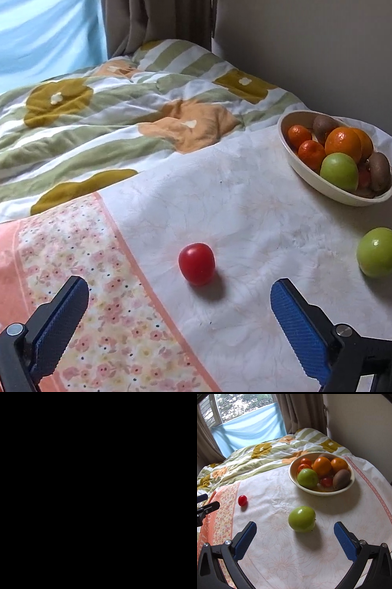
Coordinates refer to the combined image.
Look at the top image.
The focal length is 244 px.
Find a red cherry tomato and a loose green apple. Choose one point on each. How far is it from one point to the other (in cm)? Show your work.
Red cherry tomato: pixel (196, 263), depth ≈ 19.0 cm
Loose green apple: pixel (379, 252), depth ≈ 17.5 cm
Offset in the image plane ≈ 18.0 cm
Depth offset = 19.0 − 17.5 = 1.5 cm
Distance = √(offset in the image plane² + depth offset²) = √(18.0² + 1.5²) = 18.1 cm
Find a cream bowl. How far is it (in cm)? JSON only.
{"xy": [308, 173], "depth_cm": 25.0}
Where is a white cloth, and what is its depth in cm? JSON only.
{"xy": [260, 228], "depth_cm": 23.8}
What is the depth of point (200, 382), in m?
0.151
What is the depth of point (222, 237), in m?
0.231
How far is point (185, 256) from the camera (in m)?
0.194
